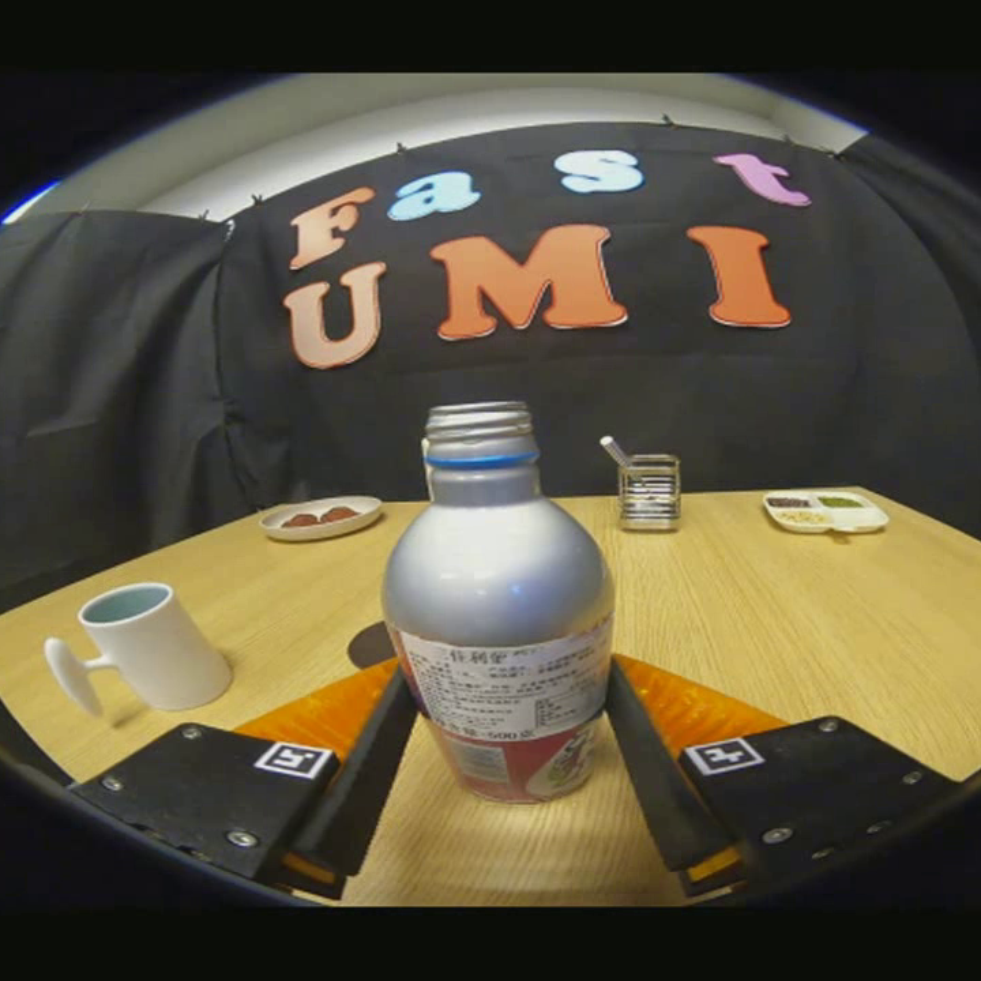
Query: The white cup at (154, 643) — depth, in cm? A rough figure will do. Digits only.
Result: 21
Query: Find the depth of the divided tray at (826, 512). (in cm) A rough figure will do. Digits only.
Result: 49
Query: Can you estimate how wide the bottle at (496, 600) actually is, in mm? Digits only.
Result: 61
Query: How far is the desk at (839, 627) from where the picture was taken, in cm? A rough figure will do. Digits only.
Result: 25
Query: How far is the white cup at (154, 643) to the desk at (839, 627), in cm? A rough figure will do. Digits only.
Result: 47
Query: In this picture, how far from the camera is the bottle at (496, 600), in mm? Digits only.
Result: 101
